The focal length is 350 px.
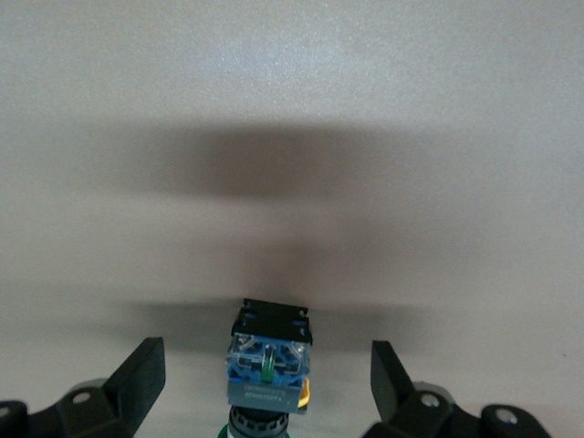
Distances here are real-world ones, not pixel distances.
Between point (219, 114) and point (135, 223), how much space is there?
6.3cm

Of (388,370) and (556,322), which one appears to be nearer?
(388,370)

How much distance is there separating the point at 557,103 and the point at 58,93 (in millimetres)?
206

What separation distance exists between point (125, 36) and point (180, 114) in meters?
0.035

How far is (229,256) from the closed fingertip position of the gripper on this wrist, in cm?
4.7

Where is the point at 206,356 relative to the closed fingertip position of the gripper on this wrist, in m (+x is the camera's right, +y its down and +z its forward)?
(-0.034, 0.011, 0.018)

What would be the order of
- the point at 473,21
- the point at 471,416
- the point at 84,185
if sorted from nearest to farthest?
the point at 471,416 < the point at 473,21 < the point at 84,185

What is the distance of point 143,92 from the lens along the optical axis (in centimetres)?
14.4

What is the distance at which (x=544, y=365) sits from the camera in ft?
0.595

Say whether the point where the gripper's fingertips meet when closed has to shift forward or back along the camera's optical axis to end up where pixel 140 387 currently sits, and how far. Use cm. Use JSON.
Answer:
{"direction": "back", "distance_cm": 3.7}

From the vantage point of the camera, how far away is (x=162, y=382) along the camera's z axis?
0.487ft

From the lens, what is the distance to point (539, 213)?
0.517ft

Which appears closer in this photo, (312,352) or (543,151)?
(543,151)

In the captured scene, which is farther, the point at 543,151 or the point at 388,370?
the point at 543,151

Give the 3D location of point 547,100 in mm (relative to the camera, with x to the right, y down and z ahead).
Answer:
(104, -49, 144)

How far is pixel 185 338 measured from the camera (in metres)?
0.179

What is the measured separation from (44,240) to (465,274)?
199 millimetres

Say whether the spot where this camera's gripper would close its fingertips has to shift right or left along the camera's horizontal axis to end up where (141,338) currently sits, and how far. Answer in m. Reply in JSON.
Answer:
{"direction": "left", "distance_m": 0.067}

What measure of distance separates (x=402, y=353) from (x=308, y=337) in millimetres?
60

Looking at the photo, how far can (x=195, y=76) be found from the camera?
0.467ft

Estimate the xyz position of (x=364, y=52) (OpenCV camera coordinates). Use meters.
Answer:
(0.028, -0.067, 0.139)

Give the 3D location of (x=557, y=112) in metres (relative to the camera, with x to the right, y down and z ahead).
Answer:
(0.109, -0.045, 0.145)

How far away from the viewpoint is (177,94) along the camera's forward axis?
144mm

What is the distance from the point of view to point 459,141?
0.149m

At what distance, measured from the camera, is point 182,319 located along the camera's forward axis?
0.576ft

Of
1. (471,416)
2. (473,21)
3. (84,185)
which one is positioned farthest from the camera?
(84,185)

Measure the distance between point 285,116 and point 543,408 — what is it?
0.205 metres
